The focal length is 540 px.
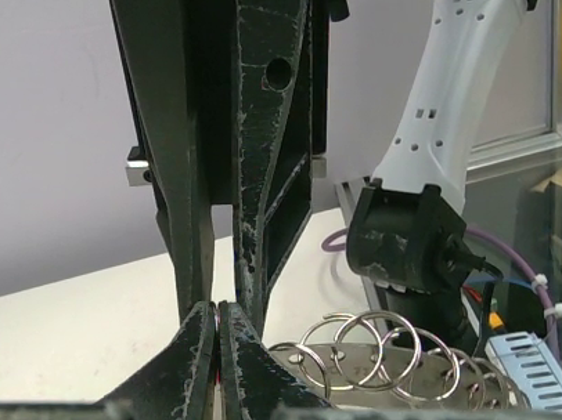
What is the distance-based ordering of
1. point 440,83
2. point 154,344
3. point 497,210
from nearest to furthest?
point 440,83
point 154,344
point 497,210

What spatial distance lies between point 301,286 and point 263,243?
1.497 ft

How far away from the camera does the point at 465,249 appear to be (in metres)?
0.430

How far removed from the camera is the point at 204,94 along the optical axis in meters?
0.166

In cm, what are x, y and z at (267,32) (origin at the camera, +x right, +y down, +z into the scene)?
(-0.4, -4.8, 15.2)

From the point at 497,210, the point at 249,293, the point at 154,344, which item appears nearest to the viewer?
the point at 249,293

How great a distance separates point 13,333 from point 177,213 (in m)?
0.630

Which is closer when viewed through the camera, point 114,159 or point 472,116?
point 472,116

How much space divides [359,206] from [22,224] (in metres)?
0.547

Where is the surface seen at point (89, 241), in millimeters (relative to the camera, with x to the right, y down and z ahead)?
(-287, 46, 788)

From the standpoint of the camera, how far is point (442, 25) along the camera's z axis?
45.2 cm

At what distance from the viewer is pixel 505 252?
55.4cm

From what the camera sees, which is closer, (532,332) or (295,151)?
(295,151)

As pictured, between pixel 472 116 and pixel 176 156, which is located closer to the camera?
pixel 176 156

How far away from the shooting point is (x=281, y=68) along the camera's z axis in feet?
0.518

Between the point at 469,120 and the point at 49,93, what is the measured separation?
0.502m

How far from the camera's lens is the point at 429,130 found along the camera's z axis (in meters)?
0.436

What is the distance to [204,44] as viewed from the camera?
0.161m

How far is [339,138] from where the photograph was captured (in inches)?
29.41

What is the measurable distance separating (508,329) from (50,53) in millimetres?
587

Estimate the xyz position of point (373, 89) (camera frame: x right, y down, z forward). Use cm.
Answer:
(11.4, -15.2, 71.4)

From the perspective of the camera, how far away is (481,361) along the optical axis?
45.2cm

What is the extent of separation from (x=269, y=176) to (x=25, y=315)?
0.662 meters
